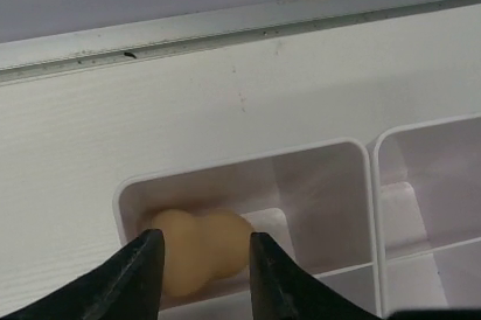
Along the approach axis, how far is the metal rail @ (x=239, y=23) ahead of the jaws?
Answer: Something like 228 millimetres.
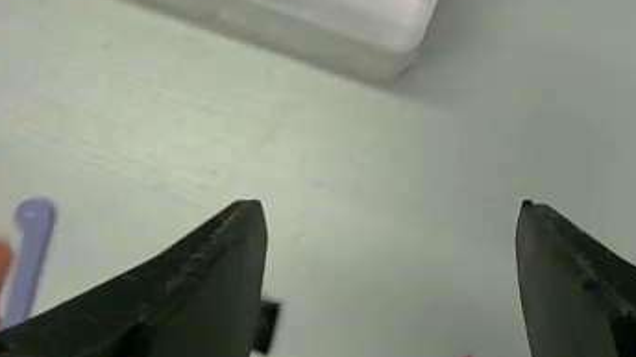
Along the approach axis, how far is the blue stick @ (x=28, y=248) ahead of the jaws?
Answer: Something like 85 millimetres.
